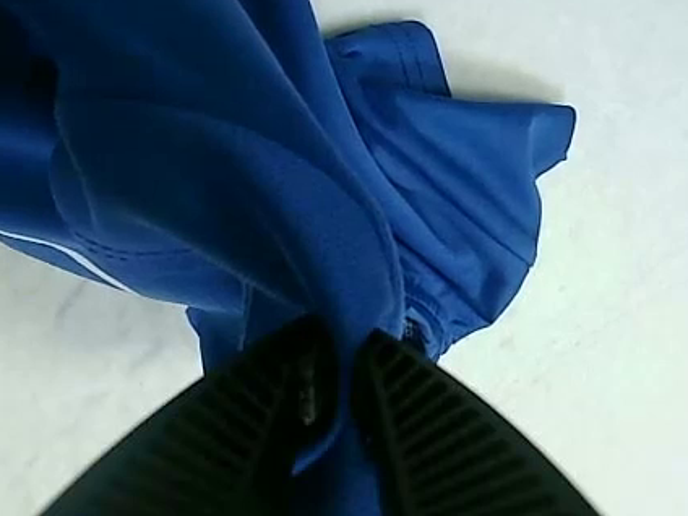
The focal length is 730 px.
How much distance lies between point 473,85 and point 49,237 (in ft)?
0.528

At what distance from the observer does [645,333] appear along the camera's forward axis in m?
0.326

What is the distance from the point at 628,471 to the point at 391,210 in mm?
180

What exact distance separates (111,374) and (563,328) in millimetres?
183

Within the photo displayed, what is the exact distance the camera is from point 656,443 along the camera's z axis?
338mm

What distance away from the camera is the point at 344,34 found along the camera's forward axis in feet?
0.854

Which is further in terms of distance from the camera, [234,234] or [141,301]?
[141,301]

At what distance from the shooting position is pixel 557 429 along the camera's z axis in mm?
320

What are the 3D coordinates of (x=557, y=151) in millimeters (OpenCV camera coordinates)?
(86, -43, 291)

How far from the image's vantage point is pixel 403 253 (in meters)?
0.263

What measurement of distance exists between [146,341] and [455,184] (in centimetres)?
12.3

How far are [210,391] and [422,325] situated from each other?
16.6 centimetres

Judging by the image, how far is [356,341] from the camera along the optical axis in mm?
134

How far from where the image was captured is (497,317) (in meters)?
0.286

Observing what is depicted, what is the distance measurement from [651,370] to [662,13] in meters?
0.157

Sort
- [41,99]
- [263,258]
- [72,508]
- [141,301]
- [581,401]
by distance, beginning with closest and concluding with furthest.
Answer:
[72,508], [263,258], [41,99], [141,301], [581,401]

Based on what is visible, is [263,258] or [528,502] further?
[263,258]

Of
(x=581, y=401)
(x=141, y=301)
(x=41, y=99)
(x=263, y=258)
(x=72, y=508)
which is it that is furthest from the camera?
(x=581, y=401)

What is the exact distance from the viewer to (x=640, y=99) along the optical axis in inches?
11.93

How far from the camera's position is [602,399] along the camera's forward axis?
0.325 metres

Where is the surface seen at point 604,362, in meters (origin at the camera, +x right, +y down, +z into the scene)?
(0.115, 0.046, 0.322)

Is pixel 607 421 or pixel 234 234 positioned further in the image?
pixel 607 421

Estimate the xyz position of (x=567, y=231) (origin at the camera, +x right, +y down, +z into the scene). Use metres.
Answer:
(0.094, -0.011, 0.304)
